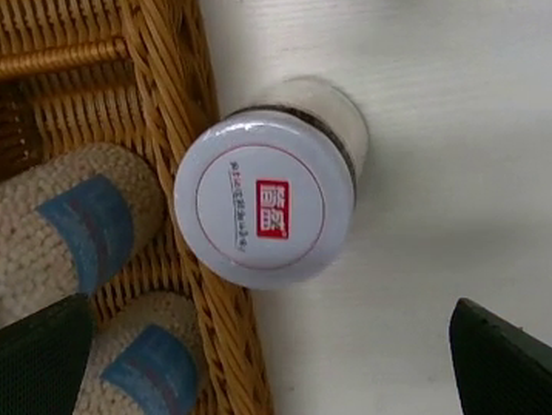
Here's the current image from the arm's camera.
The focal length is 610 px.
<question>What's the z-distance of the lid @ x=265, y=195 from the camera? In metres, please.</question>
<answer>around 0.203m</answer>
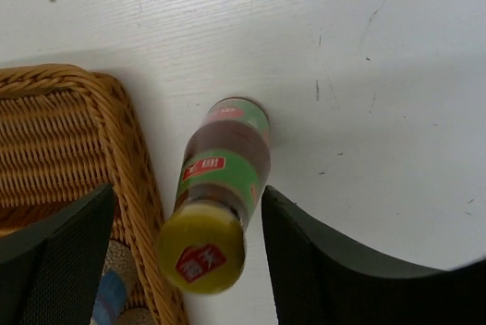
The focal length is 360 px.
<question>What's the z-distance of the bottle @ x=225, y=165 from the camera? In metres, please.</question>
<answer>around 0.162m</answer>
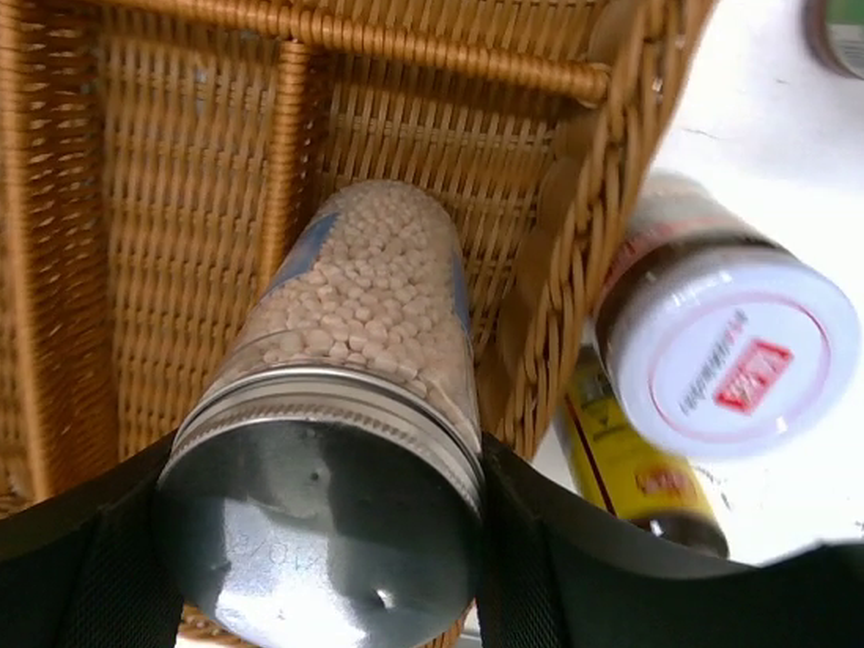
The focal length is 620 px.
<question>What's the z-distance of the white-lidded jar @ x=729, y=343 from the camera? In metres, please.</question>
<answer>around 0.161m</answer>
